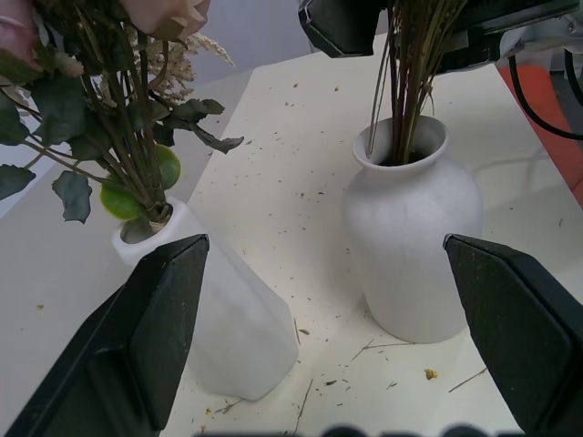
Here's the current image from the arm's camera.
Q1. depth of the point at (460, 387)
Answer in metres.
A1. Looks like 0.205 metres.

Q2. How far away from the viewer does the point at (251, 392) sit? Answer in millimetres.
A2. Its depth is about 225 millimetres.

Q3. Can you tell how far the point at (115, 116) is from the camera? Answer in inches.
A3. Roughly 6.1 inches.

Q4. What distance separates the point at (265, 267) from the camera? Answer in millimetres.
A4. Estimated at 317 millimetres.

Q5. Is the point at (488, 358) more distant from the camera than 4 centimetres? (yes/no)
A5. Yes.

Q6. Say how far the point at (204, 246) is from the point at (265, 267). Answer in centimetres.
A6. roughly 21.5 centimetres

